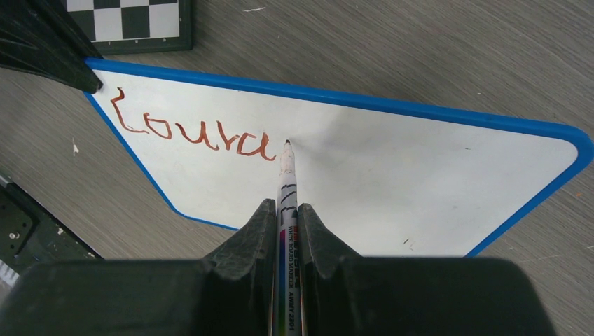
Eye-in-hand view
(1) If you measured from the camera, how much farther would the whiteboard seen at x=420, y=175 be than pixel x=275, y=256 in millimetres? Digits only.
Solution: 73
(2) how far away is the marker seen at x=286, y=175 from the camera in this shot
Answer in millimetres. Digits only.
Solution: 153
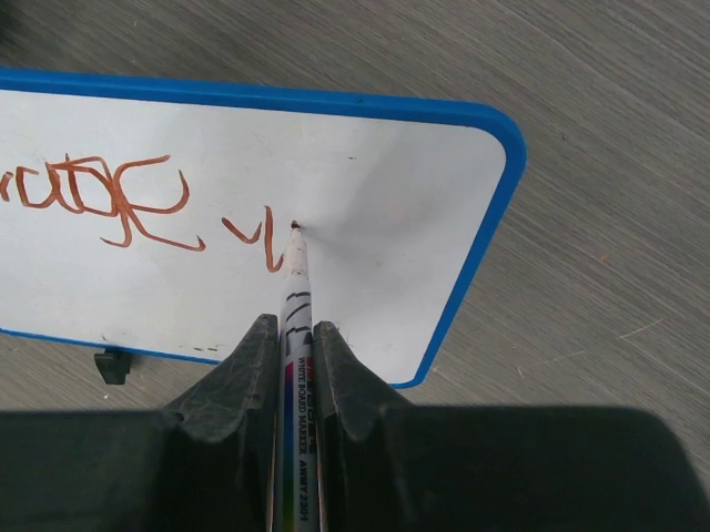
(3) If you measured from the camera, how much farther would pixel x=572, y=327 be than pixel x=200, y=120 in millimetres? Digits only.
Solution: 185
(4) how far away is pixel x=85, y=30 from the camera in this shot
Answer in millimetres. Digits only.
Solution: 310
